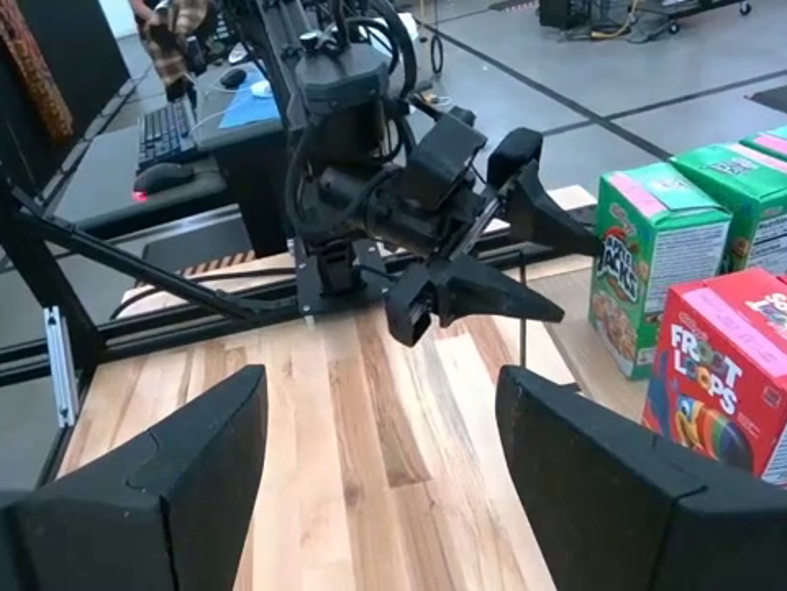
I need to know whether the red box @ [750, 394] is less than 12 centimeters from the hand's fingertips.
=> no
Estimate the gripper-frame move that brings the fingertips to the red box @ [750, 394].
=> right: 0.154 meters / down: 0.054 meters / forward: 0.087 meters
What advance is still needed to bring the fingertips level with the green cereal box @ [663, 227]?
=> about 0.187 meters
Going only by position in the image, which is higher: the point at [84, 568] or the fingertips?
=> the fingertips
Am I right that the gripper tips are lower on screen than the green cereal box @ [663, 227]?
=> yes
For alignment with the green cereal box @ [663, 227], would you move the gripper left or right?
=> right
